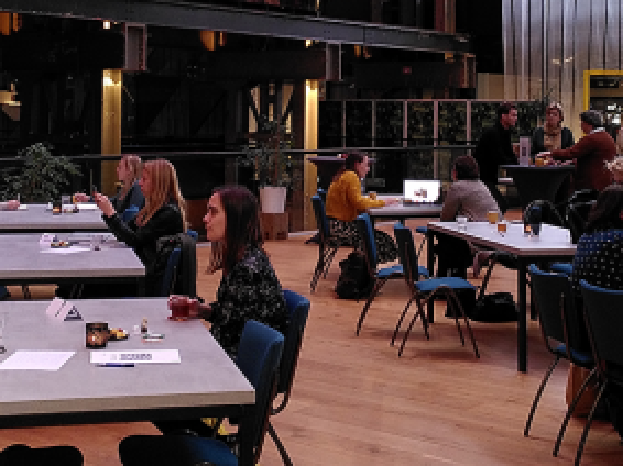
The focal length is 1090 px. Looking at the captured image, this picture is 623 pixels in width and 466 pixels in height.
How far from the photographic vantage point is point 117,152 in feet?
47.3

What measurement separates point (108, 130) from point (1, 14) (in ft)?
7.46

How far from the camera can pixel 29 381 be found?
329 cm

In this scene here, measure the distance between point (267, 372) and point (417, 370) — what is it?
380cm

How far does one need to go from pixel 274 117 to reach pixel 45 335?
1522 centimetres

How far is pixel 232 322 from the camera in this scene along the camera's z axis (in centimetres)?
445

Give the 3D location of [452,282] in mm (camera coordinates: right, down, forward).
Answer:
(1018, 357, 7866)

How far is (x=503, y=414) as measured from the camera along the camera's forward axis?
20.2ft

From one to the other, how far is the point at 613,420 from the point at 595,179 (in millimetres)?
4180

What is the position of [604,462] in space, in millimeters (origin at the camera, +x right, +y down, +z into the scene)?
(1417, 1113, 5287)

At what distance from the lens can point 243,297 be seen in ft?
14.6

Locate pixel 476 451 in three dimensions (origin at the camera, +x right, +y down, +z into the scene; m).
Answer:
(0.82, 1.09, 5.43)

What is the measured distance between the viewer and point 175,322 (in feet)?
14.2

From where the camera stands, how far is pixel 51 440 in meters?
5.47

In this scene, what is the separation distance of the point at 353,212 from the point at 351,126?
9024 mm

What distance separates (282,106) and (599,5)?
6740 mm

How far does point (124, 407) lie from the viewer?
123 inches

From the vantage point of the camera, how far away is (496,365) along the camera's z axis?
7435 millimetres
